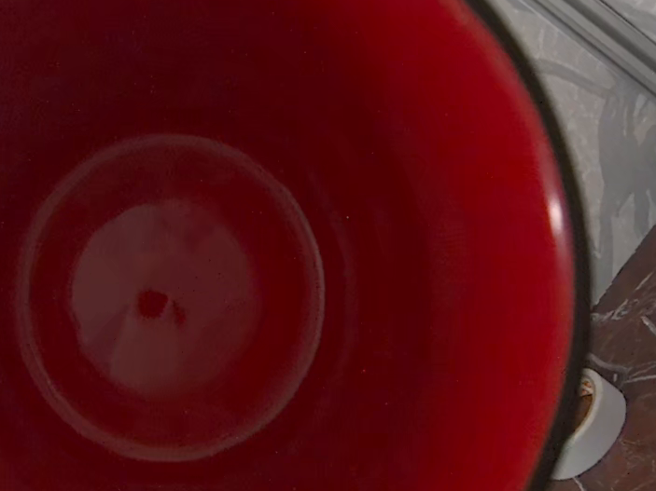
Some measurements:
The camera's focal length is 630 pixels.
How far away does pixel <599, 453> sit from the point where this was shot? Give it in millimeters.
558 mm, roughly.
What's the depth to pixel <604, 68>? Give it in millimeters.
The depth is 809 mm.
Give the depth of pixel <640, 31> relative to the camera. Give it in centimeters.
It's roughly 78.3 cm from the lens.
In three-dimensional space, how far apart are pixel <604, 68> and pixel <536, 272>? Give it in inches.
approx 31.6 in
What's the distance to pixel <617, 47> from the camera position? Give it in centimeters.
Approximately 78.6 cm.
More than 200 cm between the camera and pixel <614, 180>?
No.
